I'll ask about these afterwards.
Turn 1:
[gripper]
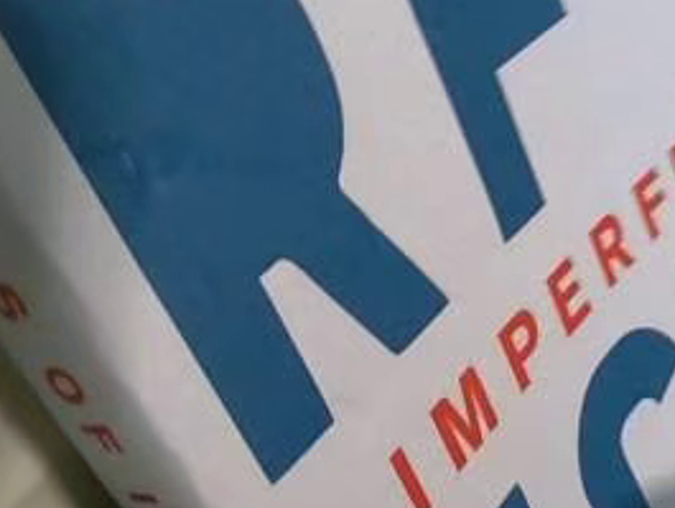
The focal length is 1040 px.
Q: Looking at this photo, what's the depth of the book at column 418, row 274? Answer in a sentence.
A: Relative to the camera, the book at column 418, row 274 sits at a depth of 0.091 m.
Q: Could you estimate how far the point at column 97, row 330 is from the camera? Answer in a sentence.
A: In this image, the depth of the point at column 97, row 330 is roughly 0.071 m.
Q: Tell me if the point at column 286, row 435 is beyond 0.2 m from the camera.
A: no
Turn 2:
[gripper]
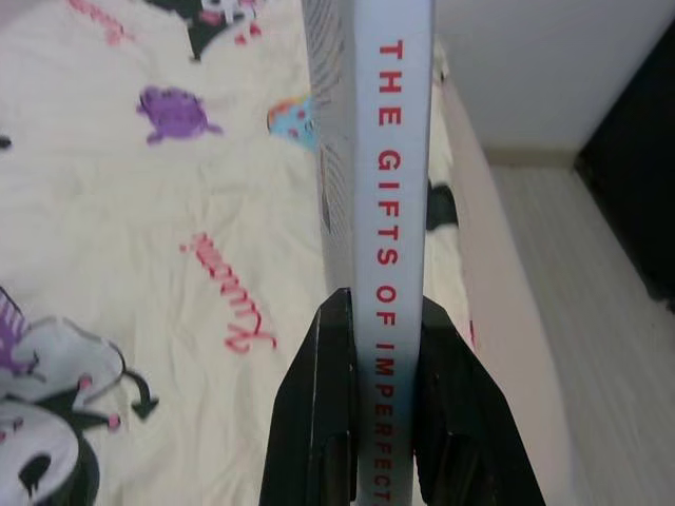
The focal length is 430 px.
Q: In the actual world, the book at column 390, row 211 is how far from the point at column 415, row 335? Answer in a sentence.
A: The estimated distance from the point at column 415, row 335 to the book at column 390, row 211 is 0.022 m.
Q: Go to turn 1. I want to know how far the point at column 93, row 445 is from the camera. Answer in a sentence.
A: The point at column 93, row 445 is at a depth of 0.082 m.
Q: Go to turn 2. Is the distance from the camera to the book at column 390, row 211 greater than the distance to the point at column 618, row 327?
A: no
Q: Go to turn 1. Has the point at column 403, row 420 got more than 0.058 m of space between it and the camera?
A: yes
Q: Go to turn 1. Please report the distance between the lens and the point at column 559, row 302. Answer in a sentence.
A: Measured from the camera, the point at column 559, row 302 is 0.101 m away.
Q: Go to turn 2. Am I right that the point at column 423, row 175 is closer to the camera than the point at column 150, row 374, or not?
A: yes
